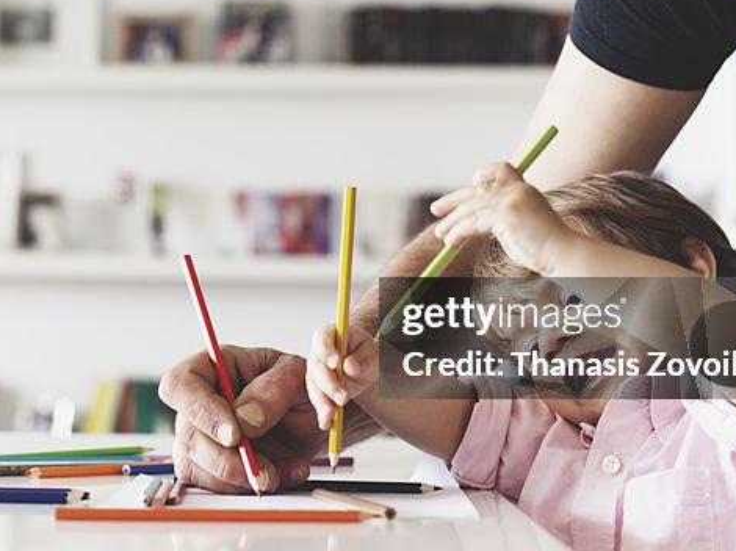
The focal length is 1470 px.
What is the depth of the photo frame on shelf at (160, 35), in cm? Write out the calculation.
Edges: (116, 37), (195, 37)
True size across the view ~ 20.6 cm
Apparent size = 195 - 116 = 79 px
Depth = focal length * true size / apparent size = 1470 * 20.6 / 79 = 383.3 cm
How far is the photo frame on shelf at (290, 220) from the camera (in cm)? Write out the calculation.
Edges: (231, 206), (337, 206)
True size across the view ~ 27.2 cm
Apparent size = 337 - 231 = 106 px
Depth = focal length * true size / apparent size = 1470 * 27.2 / 106 = 377.2 cm
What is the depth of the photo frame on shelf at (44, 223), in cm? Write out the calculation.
Edges: (40, 190), (40, 249)
True size across the view ~ 15.6 cm
Apparent size = 249 - 190 = 59 px
Depth = focal length * true size / apparent size = 1470 * 15.6 / 59 = 388.7 cm
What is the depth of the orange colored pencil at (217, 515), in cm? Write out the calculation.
Edges: (54, 513), (379, 515)
True size across the view ~ 17.7 cm
Apparent size = sqrt((379 - 54)**2 + (515 - 513)**2) = 325 px
Depth = focal length * true size / apparent size = 1470 * 17.7 / 325 = 80.1 cm
